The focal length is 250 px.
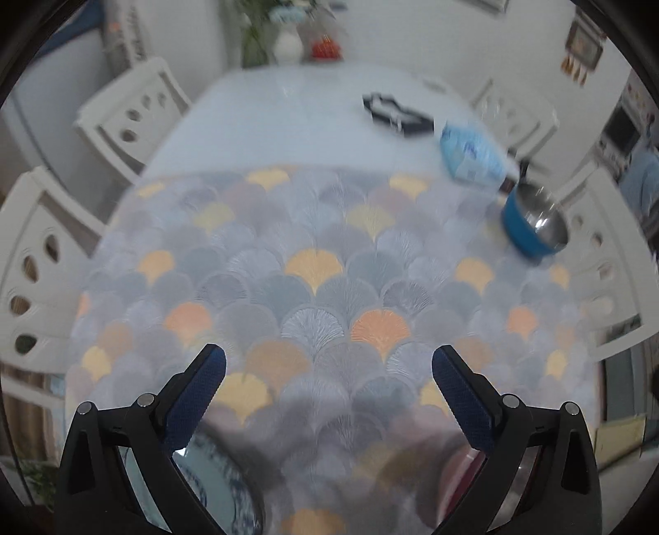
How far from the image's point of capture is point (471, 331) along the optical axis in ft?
0.83

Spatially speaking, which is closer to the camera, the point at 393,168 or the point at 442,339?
the point at 442,339

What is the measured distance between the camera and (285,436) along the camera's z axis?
196 millimetres

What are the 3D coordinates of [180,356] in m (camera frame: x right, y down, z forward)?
(-0.150, 0.083, 0.218)

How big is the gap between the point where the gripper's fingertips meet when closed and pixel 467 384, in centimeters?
7.5

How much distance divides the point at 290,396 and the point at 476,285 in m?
0.25

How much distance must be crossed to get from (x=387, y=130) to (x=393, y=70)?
0.51 m

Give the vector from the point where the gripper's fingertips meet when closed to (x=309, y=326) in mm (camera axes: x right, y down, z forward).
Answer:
(-17, 17, 115)

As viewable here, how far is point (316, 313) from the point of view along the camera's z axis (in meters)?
0.25

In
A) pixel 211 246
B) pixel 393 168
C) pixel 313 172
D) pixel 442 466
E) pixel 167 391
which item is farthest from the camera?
pixel 393 168

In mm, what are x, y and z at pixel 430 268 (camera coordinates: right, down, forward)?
(124, -7, 285)

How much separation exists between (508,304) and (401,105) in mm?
526

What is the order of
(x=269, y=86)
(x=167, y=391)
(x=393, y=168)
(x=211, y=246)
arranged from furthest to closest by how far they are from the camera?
(x=269, y=86) → (x=393, y=168) → (x=211, y=246) → (x=167, y=391)

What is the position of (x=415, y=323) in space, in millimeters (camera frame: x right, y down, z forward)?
(94, 51, 254)

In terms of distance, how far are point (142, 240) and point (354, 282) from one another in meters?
0.28

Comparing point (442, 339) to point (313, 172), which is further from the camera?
point (313, 172)

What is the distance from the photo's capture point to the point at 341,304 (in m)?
0.26

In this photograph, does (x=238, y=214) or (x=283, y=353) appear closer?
(x=283, y=353)

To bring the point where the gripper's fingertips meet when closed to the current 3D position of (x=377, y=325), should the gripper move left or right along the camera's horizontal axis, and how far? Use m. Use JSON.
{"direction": "right", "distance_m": 0.052}

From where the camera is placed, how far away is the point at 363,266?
280mm

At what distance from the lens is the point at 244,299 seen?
252mm

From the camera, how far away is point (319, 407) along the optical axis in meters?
0.21

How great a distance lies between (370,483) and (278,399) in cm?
12.4

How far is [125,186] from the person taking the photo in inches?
15.75

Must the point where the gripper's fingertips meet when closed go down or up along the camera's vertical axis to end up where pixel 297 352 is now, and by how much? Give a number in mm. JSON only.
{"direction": "down", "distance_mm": 40}

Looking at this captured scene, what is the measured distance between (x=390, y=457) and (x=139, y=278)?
0.34 meters

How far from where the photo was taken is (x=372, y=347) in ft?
0.79
